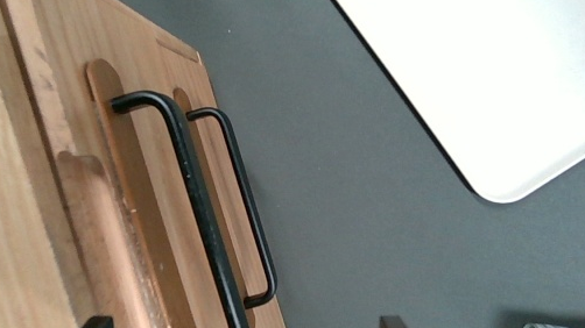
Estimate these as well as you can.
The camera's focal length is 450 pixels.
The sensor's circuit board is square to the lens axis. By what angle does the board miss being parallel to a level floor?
approx. 7 degrees
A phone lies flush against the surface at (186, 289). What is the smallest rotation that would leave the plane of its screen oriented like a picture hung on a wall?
approx. 0 degrees
